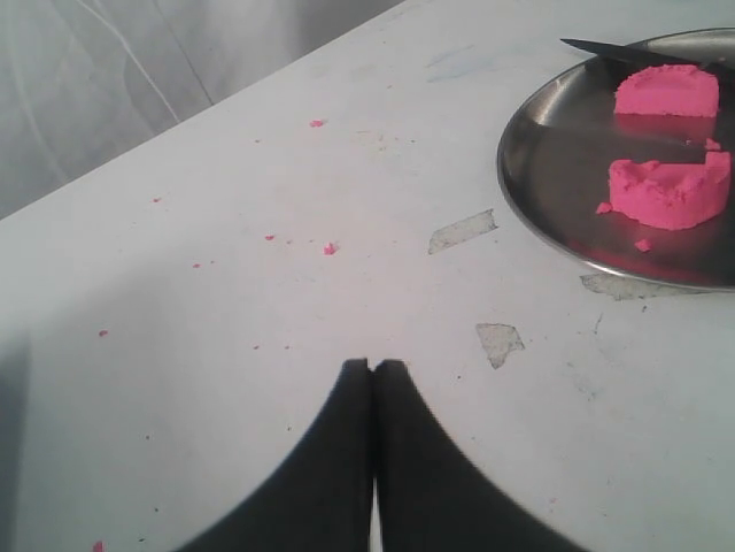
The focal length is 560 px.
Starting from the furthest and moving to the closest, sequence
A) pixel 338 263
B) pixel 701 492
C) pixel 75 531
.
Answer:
pixel 338 263 > pixel 75 531 > pixel 701 492

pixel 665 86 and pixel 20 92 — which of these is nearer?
pixel 665 86

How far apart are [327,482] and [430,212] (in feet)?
1.112

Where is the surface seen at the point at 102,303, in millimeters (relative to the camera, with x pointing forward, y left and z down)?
(429, 198, 39)

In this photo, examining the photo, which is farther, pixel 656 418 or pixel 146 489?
pixel 146 489

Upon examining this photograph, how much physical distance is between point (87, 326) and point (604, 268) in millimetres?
351

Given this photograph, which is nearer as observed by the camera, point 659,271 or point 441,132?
point 659,271

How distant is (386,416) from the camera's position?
9.1 cm

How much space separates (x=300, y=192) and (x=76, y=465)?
0.806ft

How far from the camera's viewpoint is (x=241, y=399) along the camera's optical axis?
12.92 inches

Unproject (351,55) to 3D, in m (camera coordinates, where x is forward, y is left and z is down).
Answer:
(0.625, 0.015, -0.215)

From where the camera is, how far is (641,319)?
0.297 metres

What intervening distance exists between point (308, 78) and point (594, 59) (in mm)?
295

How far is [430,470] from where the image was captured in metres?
0.076

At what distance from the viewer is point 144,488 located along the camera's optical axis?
0.303 m

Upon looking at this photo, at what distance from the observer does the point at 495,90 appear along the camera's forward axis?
1.615 feet

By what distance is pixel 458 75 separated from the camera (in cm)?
52.7

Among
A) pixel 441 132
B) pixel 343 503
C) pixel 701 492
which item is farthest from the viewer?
pixel 441 132

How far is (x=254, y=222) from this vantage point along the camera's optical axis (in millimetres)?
451

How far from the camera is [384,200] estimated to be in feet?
1.401

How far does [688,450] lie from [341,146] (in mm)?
347

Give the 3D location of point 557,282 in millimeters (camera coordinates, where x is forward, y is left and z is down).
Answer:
(329, -111, 18)

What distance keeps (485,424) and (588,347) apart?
0.068 metres
